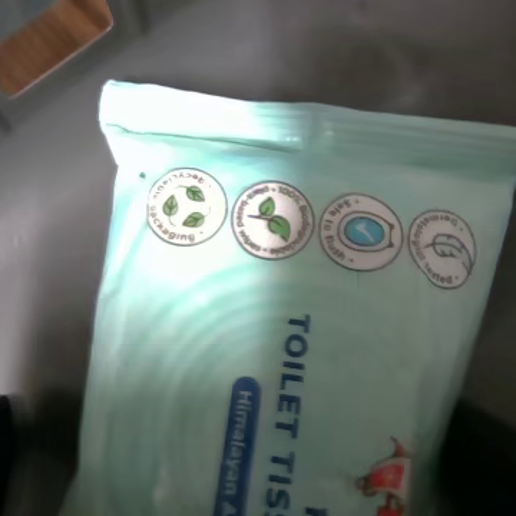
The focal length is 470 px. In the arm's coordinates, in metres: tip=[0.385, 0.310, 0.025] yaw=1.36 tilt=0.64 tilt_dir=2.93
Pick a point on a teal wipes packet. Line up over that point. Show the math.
Teal wipes packet: at (308, 228)
Spot straight below the gripper: (219, 423)
Error right in the image ≈ 0.018 m
Error up in the image ≈ 0.040 m
Image right, in the arm's axes = (cos(yaw), sin(yaw)) = (cos(1.36), sin(1.36)) = (0.209, 0.978)
Image up, in the arm's axes = (-sin(yaw), cos(yaw)) = (-0.978, 0.209)
Move = error right * image right + error up * image up = 0.018 * (0.209, 0.978) + 0.040 * (-0.978, 0.209) = (-0.035, 0.026) m
Target = tip + move = (0.385, 0.310) + (-0.035, 0.026) = (0.350, 0.336) m
Distance to move = sqrt((-0.035)^2 + 0.026^2) = 0.044 m
Lined up to begin with (within 0.02 m)? 0.044 >= 0.02, so no
